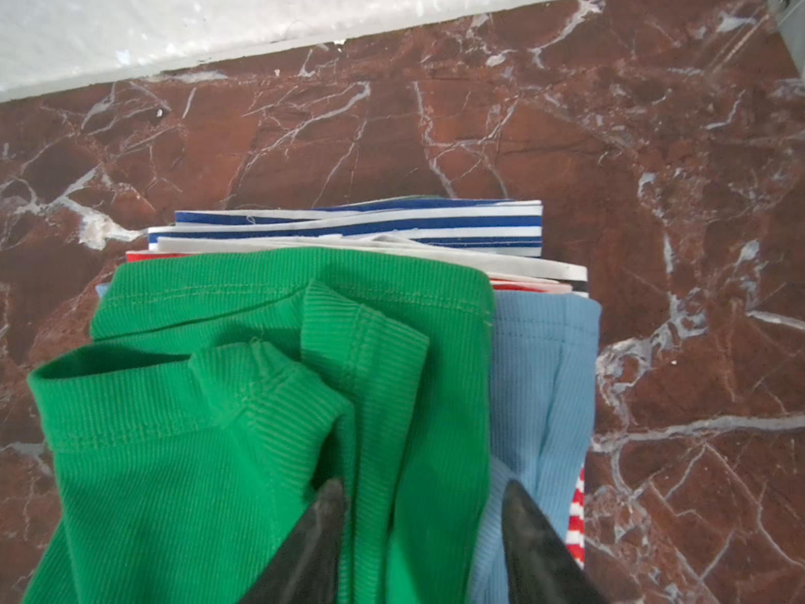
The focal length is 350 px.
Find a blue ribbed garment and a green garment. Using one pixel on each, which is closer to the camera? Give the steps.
Blue ribbed garment: at (545, 330), depth ≈ 13.4 cm
Green garment: at (245, 380), depth ≈ 11.0 cm
Comparison: 11.0 < 13.4
Closer: green garment
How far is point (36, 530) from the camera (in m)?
0.178
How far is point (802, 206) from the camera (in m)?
0.194
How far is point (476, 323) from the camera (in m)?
0.121
